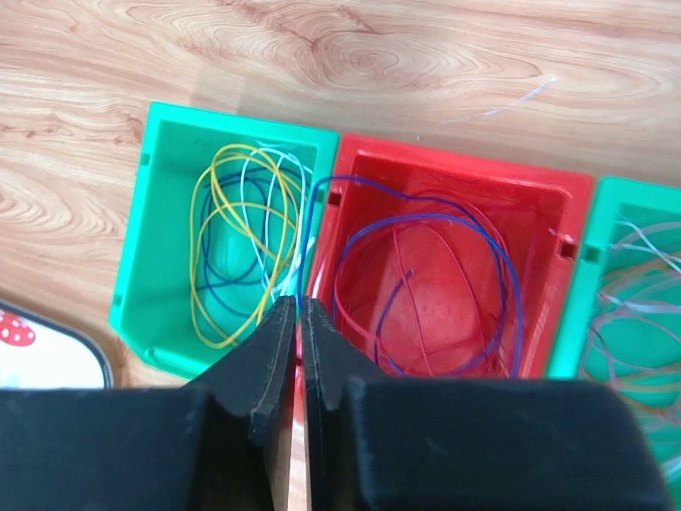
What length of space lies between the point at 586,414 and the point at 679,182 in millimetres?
303

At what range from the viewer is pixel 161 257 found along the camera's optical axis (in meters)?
0.295

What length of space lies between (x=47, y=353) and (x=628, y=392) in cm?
43.4

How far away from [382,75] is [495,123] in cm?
8.1

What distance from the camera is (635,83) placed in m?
0.280

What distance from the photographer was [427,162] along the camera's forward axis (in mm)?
230

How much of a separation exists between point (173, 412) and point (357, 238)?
0.797ft

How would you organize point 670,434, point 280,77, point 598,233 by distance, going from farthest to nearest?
point 280,77
point 670,434
point 598,233

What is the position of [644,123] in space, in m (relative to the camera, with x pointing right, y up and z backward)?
(0.175, 0.076, -0.280)

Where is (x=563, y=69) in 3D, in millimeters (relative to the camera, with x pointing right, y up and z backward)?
(135, 113, -288)

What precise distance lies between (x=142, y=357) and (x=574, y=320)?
0.263 metres

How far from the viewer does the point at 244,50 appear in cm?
33.5

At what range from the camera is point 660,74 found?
0.911 ft

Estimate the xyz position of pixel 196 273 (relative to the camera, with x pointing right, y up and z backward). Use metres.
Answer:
(-0.110, -0.014, -0.340)

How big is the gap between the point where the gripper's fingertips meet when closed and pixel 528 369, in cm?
13.0

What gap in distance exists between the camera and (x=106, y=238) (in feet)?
1.201

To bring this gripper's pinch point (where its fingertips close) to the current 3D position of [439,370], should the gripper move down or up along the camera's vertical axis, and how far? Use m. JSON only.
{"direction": "down", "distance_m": 0.058}

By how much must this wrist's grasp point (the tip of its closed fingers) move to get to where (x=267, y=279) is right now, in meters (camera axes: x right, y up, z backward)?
(-0.039, -0.001, -0.179)

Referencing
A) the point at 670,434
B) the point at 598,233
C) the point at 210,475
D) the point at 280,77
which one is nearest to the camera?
the point at 210,475

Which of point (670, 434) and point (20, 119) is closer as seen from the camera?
point (670, 434)

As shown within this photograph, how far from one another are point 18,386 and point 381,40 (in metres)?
0.421

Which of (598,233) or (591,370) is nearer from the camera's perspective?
(598,233)

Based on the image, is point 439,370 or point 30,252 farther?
point 30,252

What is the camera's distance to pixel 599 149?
28.5cm

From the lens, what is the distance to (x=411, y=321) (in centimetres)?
30.8

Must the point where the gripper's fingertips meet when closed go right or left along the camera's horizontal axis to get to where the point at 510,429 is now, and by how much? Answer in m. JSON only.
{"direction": "right", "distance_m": 0.027}

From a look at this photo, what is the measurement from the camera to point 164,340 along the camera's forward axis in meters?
0.316
